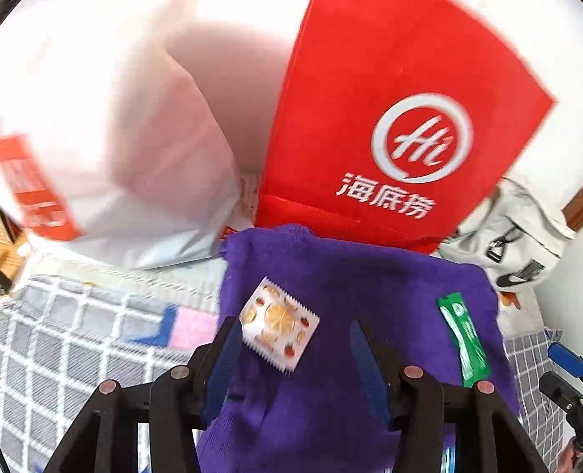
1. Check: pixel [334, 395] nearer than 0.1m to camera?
No.
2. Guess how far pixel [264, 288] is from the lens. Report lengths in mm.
216mm.
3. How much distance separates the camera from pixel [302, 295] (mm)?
234mm.
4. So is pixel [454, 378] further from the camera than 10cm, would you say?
Yes.
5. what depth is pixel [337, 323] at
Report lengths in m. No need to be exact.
0.23m.
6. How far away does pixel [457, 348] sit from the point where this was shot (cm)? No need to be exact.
24cm.
